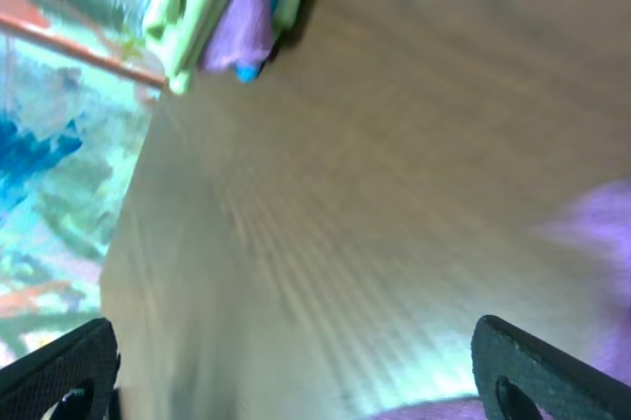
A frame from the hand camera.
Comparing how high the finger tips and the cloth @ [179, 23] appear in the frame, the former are lower.
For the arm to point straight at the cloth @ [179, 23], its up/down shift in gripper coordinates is 8 centimetres up.
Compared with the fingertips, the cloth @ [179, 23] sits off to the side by 10 centimetres to the left.
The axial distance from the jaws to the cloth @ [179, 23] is 32 centimetres.
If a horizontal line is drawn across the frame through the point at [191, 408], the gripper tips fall above it.
